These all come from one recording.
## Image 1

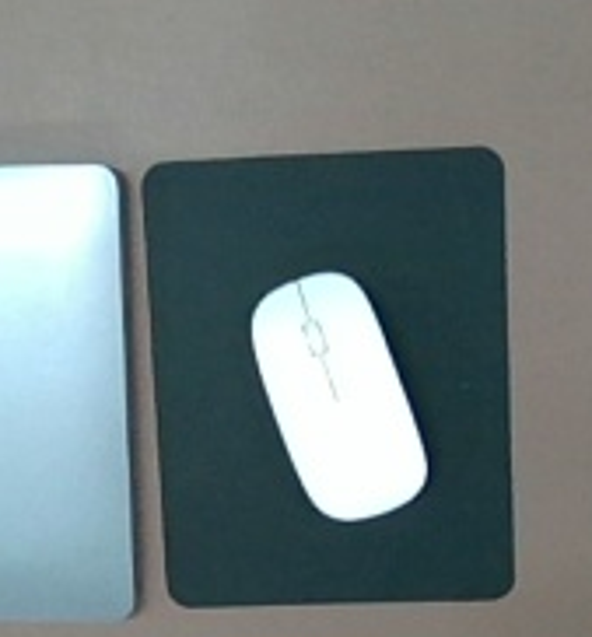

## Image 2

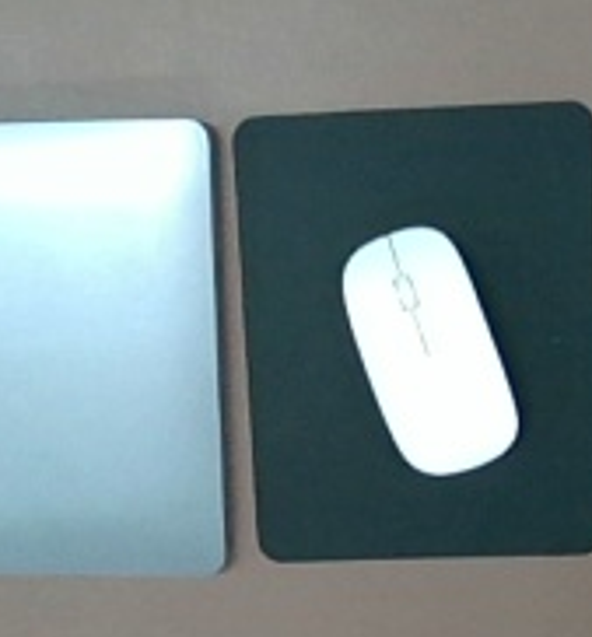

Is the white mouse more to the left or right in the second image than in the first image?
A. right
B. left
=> A
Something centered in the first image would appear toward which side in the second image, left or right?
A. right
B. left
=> A
